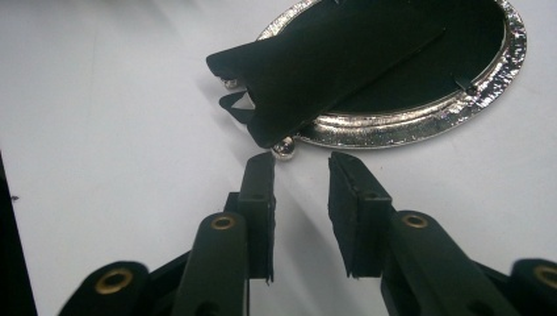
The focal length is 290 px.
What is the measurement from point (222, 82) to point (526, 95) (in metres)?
0.168

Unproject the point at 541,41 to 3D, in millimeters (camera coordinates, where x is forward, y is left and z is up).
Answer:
(174, -162, 71)

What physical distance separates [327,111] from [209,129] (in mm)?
63

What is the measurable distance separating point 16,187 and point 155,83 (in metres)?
0.087

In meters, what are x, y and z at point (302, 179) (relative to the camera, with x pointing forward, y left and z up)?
(0.137, -0.012, -0.010)

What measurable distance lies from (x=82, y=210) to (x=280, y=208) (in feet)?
0.307

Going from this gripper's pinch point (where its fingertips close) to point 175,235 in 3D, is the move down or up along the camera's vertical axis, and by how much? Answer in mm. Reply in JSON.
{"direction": "down", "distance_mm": 28}

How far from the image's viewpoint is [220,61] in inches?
6.15

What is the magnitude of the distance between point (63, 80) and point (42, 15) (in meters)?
0.077

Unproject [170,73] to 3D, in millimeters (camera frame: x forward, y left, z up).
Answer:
(175, 66, 52)

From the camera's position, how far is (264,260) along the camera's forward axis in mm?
72

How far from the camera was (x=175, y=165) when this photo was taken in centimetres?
14.3

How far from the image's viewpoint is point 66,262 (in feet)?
0.401

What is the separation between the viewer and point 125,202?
13.5 centimetres

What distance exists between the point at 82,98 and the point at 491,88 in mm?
229

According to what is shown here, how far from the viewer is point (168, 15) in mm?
204

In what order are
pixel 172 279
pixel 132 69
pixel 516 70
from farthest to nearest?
pixel 132 69, pixel 516 70, pixel 172 279

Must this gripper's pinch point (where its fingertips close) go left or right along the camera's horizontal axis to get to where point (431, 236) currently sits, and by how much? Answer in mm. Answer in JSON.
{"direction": "right", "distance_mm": 24}

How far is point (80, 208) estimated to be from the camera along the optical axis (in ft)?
0.440

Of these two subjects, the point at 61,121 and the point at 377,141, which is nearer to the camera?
the point at 377,141

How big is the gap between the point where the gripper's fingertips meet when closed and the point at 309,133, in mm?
36

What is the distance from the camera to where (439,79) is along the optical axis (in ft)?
0.485

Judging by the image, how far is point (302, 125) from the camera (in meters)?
0.135

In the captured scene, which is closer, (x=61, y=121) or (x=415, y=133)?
(x=415, y=133)

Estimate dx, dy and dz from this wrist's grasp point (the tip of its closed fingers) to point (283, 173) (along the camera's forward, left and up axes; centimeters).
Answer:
(2.6, 0.6, -0.1)

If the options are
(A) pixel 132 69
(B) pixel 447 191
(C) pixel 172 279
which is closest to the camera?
(C) pixel 172 279

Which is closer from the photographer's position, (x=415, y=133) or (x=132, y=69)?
(x=415, y=133)
